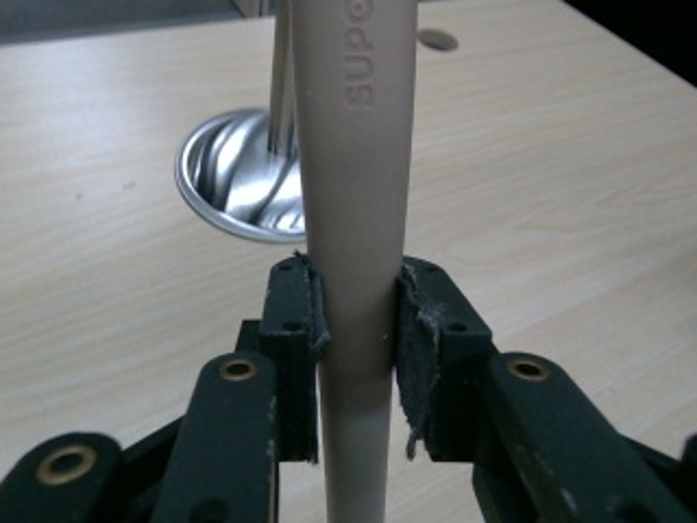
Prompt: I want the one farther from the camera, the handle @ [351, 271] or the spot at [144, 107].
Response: spot at [144, 107]

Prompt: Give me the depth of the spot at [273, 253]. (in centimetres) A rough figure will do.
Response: 32

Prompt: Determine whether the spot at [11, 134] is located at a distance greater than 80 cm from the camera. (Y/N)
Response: N

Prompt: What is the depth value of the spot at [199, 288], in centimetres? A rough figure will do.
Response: 29

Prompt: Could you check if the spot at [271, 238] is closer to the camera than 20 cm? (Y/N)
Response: N

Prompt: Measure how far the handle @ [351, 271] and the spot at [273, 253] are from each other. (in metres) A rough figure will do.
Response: 0.23

